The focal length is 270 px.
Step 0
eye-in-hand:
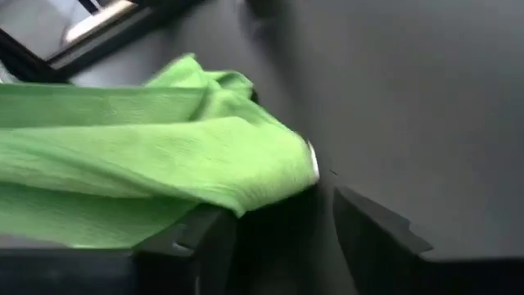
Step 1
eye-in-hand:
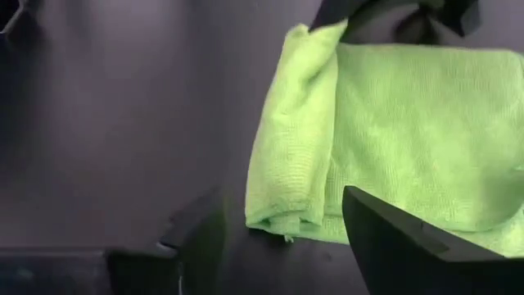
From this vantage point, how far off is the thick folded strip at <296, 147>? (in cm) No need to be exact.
15 centimetres
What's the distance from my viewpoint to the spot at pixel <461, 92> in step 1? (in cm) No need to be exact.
19 centimetres
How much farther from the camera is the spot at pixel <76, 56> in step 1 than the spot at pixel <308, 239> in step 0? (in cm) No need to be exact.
7 centimetres
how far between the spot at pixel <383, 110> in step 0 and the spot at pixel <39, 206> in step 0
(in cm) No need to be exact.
20 centimetres
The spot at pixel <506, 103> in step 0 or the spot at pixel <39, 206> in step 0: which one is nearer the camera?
the spot at pixel <39, 206> in step 0
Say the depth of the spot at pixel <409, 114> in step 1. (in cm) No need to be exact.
18 centimetres
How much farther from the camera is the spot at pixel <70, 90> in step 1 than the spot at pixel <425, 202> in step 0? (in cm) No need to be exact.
7 centimetres
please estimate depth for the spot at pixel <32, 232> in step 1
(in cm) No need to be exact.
17 centimetres
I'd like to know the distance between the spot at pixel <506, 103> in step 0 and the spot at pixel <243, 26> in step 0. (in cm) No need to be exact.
25 centimetres
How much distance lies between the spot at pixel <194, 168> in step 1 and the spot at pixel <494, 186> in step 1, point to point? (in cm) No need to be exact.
19 centimetres
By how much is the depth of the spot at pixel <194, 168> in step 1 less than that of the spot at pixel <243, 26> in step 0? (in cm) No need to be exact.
12 centimetres
